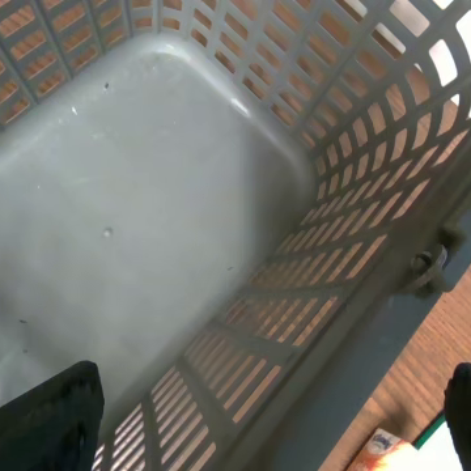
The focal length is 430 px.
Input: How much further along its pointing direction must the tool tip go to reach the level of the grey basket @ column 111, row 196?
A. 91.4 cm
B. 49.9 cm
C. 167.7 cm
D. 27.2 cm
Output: D
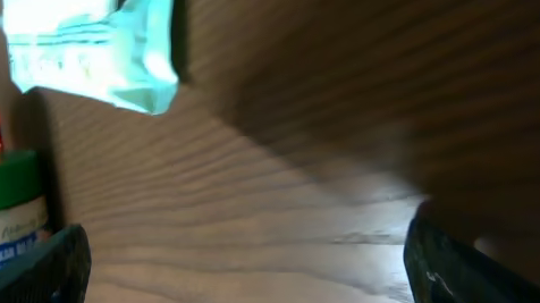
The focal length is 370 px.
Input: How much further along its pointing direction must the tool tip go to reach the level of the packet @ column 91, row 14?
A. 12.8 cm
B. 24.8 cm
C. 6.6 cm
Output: C
